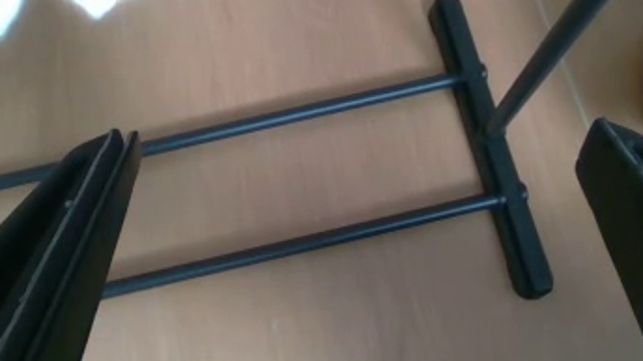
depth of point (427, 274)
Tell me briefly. Seen from the camera, point (427, 274) lies at a depth of 75.3 centimeters.
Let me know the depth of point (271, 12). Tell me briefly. Along the camera's viewing axis, point (271, 12) is 85.6 centimeters out.
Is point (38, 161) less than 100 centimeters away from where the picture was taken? yes
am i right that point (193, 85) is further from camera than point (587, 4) yes
